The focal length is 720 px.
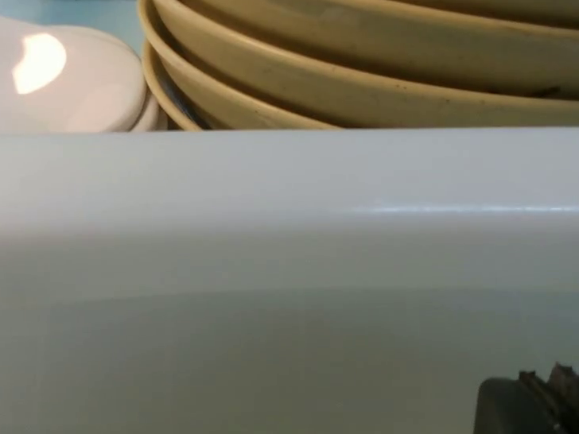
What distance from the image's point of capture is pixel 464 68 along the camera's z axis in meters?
0.194

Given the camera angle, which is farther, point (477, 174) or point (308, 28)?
point (308, 28)

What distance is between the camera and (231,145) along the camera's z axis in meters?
0.147

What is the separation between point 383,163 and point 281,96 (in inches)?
2.95

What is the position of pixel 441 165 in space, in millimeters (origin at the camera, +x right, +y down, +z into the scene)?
(30, -10, 144)

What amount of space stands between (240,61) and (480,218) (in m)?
0.102

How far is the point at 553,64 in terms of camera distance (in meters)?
0.190

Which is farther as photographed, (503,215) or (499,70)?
(499,70)

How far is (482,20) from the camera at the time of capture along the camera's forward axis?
0.184 meters

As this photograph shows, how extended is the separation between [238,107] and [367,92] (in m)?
0.040

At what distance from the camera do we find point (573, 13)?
7.26 inches

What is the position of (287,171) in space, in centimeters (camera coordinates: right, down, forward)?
(0.0, -0.9, 14.1)

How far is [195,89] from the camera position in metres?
0.225

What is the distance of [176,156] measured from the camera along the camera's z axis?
14.2 centimetres

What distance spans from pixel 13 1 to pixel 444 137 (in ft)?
1.662

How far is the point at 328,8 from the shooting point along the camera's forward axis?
7.55 inches

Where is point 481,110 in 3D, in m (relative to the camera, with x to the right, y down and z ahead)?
(0.051, -0.029, 0.195)

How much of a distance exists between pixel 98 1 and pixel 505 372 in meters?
0.532

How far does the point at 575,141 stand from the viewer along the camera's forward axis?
5.97 inches

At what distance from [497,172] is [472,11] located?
62 millimetres
